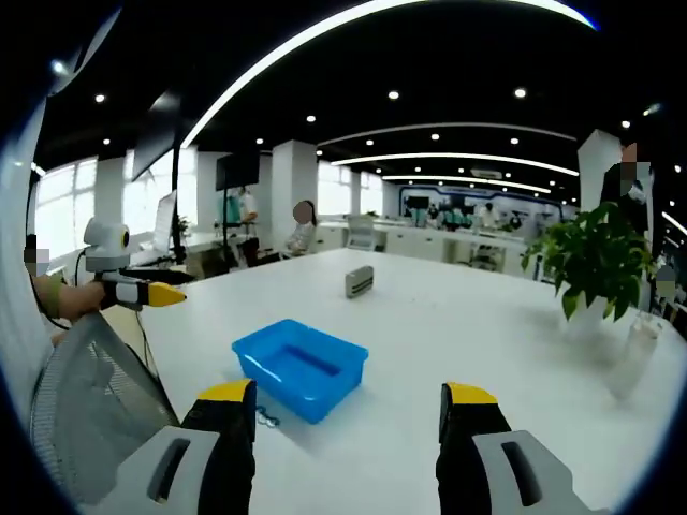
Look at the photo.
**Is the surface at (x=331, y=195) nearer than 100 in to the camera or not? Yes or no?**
no

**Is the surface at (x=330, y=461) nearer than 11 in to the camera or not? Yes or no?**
yes

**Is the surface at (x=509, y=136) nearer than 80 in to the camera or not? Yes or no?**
no

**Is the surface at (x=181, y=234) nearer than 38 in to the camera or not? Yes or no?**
no

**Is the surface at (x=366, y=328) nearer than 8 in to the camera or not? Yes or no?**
no

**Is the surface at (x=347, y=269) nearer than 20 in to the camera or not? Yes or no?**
no

